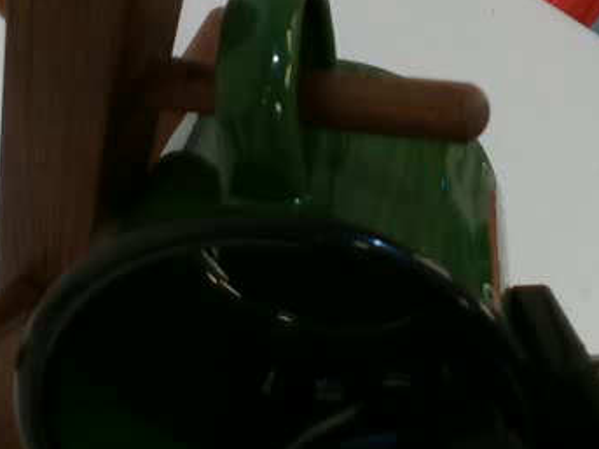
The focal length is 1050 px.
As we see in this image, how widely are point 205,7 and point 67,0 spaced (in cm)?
44.6

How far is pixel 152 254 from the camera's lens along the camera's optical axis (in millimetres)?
142

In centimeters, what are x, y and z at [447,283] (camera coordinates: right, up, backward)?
(2.0, -0.8, -14.3)

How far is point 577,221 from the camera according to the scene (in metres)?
0.572

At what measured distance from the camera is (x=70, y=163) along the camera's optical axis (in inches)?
7.91

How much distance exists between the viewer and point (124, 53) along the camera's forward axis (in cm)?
17.7

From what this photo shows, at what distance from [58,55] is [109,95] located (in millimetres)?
11

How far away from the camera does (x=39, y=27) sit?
0.177 meters

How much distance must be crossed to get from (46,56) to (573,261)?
42.0 cm

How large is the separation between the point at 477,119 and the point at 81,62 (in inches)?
2.67

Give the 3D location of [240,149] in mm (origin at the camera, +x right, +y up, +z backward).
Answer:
(-8, 10, -141)

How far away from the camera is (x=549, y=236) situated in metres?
0.560

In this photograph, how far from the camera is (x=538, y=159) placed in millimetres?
594

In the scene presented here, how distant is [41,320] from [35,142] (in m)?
0.057

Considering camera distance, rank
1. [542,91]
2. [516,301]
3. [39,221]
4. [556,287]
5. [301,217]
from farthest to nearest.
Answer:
1. [542,91]
2. [556,287]
3. [39,221]
4. [516,301]
5. [301,217]

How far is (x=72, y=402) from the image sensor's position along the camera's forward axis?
0.176m

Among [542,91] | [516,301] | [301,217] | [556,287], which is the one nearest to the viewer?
[301,217]

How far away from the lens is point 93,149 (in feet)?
0.640

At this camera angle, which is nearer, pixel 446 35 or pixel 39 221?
pixel 39 221

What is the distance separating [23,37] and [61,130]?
0.021 metres

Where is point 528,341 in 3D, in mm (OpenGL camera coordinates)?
(34, -17, -159)

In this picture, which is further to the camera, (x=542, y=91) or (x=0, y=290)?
(x=542, y=91)

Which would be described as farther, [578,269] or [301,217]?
[578,269]
